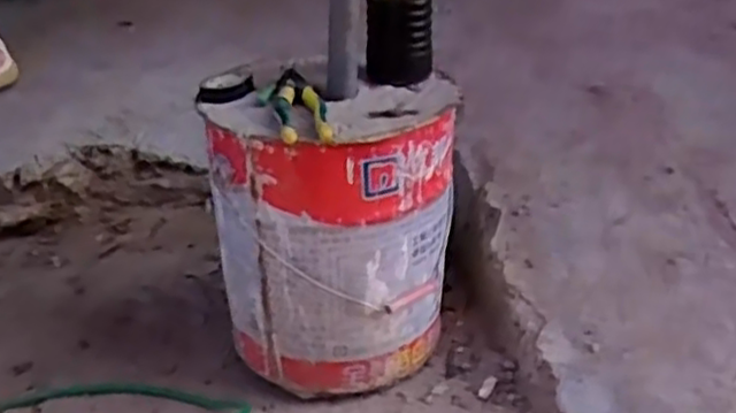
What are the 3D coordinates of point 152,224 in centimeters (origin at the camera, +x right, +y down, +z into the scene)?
(-35.6, 3.0, 129.4)

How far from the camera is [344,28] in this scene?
0.84 metres

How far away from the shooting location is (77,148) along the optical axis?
1.27m

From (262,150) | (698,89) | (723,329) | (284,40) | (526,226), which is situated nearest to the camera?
(262,150)

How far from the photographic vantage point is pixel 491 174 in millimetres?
1139

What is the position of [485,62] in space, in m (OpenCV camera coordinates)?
(0.179, -0.218, 1.191)

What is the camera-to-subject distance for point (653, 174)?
107.1 cm

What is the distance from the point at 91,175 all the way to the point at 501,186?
66.2 cm

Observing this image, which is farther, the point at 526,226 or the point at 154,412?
the point at 526,226

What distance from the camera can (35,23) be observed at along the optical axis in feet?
5.38

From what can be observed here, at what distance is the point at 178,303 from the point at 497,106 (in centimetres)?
55.1

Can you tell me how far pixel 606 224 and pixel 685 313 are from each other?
0.17 m

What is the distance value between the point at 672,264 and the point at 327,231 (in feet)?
1.42

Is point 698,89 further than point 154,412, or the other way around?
point 698,89

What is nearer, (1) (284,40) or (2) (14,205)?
(2) (14,205)

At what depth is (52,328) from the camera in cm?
110.9

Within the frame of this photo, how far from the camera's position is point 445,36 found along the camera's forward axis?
1.42 metres

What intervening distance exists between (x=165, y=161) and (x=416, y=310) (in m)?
0.58

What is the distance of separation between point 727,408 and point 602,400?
0.404 feet

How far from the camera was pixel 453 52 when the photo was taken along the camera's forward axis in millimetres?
1426

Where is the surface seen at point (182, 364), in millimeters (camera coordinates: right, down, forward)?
(-237, 201, 1002)

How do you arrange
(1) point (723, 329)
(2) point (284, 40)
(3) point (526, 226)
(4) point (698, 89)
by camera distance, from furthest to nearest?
(2) point (284, 40) > (4) point (698, 89) > (3) point (526, 226) > (1) point (723, 329)

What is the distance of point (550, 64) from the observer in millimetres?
1221
